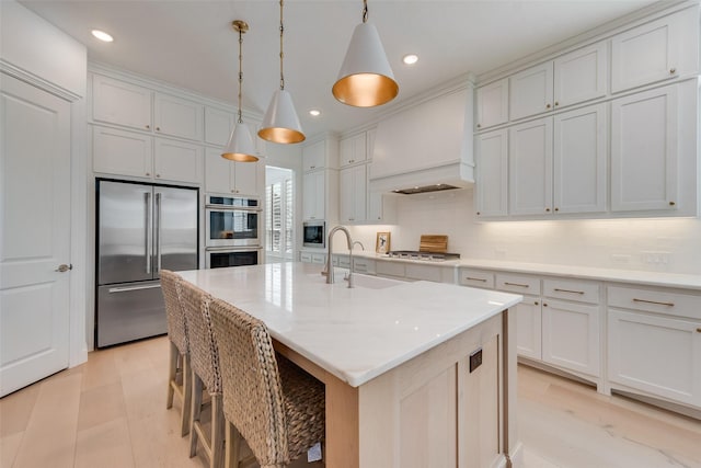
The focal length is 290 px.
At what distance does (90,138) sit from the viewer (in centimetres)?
291

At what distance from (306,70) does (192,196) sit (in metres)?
2.04

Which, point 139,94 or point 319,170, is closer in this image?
point 139,94

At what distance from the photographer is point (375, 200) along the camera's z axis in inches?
169

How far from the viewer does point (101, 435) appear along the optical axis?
1777 mm

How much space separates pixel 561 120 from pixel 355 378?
9.91 feet

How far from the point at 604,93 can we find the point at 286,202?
4.85 metres

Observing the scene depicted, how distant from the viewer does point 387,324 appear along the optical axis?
1.06m

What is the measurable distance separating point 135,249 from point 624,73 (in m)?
4.84

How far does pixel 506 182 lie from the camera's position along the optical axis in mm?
2947

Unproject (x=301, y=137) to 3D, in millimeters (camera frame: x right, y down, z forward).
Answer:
(-360, -712, 2107)

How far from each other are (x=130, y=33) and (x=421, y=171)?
308 cm

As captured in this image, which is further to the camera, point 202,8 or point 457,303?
point 202,8

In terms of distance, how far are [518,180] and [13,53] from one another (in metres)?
4.41

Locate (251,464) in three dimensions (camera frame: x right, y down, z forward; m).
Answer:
(-0.48, 1.11, 1.38)

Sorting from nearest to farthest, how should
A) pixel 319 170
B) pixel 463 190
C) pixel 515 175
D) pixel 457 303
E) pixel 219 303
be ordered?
1. pixel 219 303
2. pixel 457 303
3. pixel 515 175
4. pixel 463 190
5. pixel 319 170

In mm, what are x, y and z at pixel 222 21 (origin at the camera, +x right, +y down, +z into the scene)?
(-1049, -1747, 2346)

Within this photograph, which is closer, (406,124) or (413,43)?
(413,43)

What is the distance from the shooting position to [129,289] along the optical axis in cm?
310

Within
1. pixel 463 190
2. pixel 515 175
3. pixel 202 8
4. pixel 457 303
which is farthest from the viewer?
pixel 463 190

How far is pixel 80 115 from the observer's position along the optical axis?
8.92 ft

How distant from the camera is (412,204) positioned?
13.6ft

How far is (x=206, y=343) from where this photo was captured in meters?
1.32
